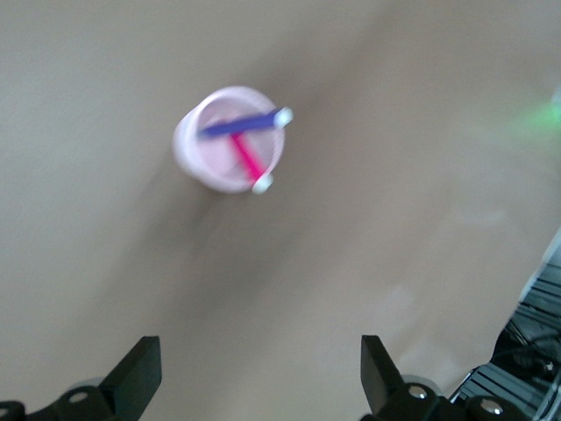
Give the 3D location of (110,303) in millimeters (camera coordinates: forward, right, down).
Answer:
(382, -196, 101)

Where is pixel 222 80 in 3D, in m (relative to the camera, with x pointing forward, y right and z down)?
(0.394, -0.071, -0.156)

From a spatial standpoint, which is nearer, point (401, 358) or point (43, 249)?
point (43, 249)

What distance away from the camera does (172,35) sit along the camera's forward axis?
0.36 m

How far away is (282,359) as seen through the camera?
19.40 inches

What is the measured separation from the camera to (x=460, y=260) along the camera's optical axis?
0.63 meters

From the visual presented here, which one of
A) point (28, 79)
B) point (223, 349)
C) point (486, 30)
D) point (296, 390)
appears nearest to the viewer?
point (28, 79)

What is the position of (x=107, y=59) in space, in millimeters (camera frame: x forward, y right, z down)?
(343, -179, -158)

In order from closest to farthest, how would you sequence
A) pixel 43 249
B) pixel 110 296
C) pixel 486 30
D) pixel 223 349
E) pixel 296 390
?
pixel 43 249, pixel 110 296, pixel 223 349, pixel 296 390, pixel 486 30

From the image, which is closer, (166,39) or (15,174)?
(15,174)

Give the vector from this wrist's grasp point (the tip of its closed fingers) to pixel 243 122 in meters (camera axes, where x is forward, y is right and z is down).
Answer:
(0.150, -0.027, -0.147)

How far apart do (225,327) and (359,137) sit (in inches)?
12.66

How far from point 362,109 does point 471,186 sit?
0.905 feet

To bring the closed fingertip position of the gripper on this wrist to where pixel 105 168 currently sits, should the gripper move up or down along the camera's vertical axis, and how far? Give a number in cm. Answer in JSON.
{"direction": "up", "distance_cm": 11.0}

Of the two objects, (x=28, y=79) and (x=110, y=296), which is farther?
(x=110, y=296)

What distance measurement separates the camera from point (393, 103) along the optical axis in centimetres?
50.2

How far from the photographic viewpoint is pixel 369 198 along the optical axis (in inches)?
20.17

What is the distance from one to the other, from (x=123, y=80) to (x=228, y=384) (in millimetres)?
399

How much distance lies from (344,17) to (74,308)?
482 millimetres

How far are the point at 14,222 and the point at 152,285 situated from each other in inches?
5.93

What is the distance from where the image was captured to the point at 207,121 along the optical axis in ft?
1.15

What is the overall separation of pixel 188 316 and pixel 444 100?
1.659ft

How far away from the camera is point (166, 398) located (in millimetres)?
428

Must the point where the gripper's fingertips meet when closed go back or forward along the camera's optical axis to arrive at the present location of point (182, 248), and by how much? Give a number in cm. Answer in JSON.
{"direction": "forward", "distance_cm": 24.3}

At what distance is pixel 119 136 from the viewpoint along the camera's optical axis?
1.178 feet

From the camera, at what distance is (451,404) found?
4.16 inches

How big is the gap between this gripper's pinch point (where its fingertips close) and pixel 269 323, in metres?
0.32
